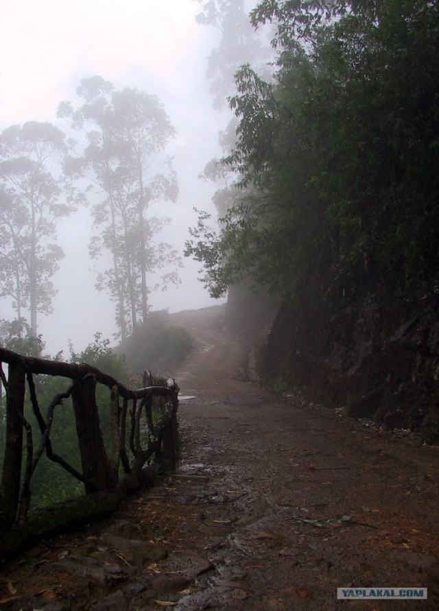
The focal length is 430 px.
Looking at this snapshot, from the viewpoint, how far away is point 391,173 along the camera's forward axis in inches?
305

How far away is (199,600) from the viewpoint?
246 centimetres

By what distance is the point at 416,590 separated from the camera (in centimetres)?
245

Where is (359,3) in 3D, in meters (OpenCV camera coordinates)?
(2.86, -6.16, 8.77)

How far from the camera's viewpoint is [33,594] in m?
2.38

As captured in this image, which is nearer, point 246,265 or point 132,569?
point 132,569

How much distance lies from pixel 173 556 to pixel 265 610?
86 cm

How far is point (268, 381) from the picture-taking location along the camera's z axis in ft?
46.4

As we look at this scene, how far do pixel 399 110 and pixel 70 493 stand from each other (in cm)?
748

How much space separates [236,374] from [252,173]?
26.2 ft

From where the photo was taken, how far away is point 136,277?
114 ft

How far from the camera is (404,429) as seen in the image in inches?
273

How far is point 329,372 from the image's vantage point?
10.1 metres

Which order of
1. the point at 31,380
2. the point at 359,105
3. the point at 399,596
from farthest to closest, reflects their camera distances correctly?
the point at 359,105 → the point at 31,380 → the point at 399,596

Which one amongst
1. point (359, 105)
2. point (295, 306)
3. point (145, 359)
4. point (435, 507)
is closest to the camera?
point (435, 507)

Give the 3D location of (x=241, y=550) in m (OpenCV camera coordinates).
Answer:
(0.16, 1.79, 3.13)

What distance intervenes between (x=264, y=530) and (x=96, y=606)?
159 centimetres

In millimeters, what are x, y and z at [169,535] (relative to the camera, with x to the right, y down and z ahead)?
(-401, 1827, 3414)

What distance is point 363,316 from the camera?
30.6 ft

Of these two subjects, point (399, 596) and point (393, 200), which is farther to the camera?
point (393, 200)

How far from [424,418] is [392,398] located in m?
0.96

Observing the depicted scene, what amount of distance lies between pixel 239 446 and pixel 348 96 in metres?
6.46
